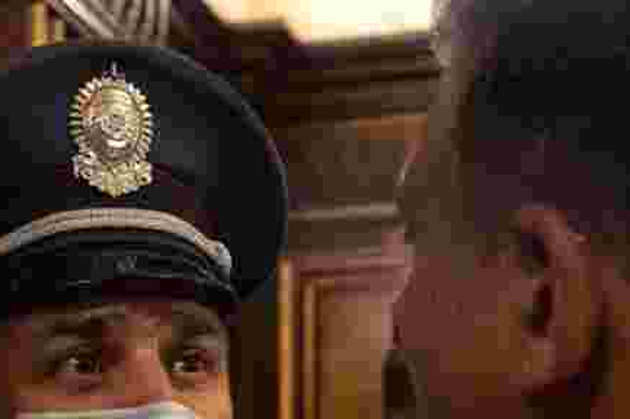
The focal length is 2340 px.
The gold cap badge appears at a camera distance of 133 centimeters.
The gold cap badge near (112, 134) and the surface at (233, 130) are 9 centimeters apart.
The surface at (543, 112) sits 101 centimeters from the camera.
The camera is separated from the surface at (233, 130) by 138 centimeters.
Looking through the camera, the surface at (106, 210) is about 130 centimeters away.
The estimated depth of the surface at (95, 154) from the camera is 132 centimeters.
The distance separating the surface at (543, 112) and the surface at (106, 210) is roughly 35 centimeters.
